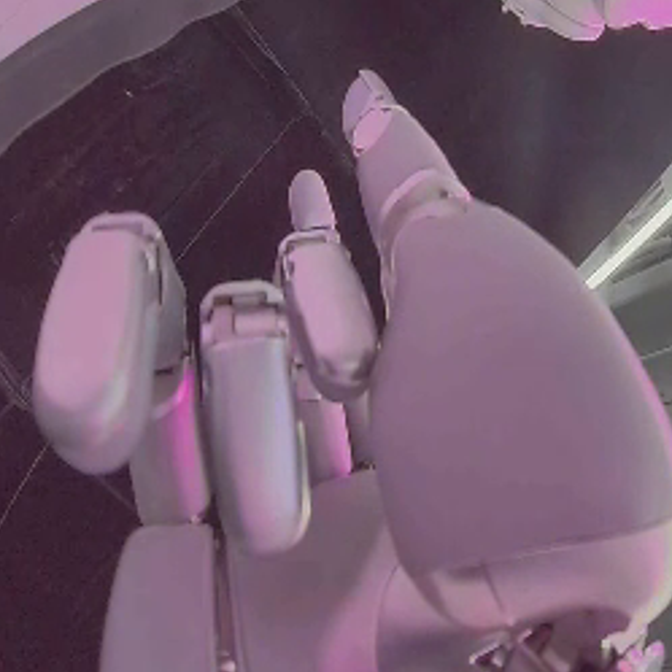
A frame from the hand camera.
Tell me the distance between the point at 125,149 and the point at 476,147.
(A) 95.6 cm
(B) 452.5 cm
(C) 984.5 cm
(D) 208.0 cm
(A) 95.6 cm
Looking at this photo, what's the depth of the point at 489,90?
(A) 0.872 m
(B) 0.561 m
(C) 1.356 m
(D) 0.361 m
(A) 0.872 m
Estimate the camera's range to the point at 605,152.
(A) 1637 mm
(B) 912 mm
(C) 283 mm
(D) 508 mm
(B) 912 mm
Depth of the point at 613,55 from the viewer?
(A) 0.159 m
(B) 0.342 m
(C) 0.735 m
(C) 0.735 m
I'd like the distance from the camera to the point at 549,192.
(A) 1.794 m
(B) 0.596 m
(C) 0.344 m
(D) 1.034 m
(D) 1.034 m
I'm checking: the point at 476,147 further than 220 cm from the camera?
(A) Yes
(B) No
(B) No
